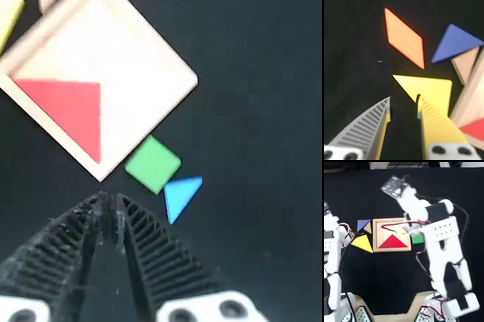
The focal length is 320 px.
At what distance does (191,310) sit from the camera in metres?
0.076

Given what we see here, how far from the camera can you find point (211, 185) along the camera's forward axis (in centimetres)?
31.1

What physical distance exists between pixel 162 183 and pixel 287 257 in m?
0.156

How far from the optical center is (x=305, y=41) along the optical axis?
32.0cm

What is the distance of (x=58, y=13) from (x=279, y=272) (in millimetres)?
318

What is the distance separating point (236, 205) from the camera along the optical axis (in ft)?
1.048

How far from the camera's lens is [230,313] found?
0.078m

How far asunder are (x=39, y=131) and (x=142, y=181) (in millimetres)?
98

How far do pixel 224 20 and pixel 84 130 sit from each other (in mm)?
160

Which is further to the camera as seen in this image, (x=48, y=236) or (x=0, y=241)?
(x=0, y=241)

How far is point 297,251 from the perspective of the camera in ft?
1.127

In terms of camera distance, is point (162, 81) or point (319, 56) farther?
point (319, 56)

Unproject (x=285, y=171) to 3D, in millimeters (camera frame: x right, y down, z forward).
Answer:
(120, 10, 330)

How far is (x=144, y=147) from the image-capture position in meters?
0.280

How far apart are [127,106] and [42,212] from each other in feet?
0.386

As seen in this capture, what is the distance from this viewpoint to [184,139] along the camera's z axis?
0.299 metres

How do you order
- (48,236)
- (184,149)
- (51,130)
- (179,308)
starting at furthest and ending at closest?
(184,149) → (51,130) → (48,236) → (179,308)

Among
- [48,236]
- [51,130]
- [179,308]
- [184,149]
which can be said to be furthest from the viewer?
[184,149]

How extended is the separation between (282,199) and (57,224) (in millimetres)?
274

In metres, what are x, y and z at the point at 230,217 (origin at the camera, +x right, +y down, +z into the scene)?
(0.067, 0.054, 0.319)

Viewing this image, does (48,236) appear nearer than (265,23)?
Yes

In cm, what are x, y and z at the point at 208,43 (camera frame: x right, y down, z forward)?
(4.2, -10.6, 29.4)

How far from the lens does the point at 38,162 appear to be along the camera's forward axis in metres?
0.266
